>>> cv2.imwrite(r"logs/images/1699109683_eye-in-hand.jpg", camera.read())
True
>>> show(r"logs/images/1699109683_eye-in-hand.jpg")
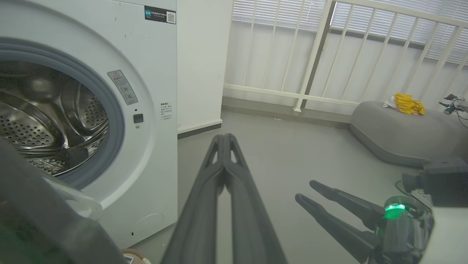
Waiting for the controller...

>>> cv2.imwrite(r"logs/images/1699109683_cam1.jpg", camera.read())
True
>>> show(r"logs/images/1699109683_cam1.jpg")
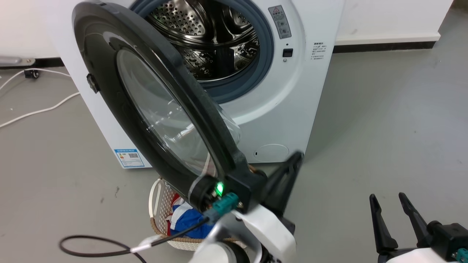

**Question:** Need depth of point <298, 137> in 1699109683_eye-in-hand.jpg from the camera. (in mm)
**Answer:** about 1474 millimeters

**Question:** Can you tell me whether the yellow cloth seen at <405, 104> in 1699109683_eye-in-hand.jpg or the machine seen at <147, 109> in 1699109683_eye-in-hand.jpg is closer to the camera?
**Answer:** the machine

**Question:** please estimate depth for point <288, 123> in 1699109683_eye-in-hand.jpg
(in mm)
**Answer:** about 1710 millimeters

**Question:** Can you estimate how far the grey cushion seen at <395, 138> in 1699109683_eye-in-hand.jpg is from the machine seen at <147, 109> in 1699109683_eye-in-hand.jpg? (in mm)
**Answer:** about 1414 millimeters

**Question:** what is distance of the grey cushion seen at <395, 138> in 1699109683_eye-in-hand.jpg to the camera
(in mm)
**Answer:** about 1096 millimeters

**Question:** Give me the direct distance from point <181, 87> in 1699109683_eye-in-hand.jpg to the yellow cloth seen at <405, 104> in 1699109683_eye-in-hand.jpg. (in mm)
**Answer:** about 1501 millimeters

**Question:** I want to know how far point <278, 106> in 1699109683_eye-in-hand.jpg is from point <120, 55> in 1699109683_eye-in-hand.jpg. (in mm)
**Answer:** about 1743 millimeters

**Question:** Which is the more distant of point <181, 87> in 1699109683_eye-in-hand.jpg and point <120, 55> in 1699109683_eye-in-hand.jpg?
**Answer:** point <181, 87> in 1699109683_eye-in-hand.jpg

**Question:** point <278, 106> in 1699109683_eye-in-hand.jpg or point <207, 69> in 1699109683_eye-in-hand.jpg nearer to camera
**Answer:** point <207, 69> in 1699109683_eye-in-hand.jpg

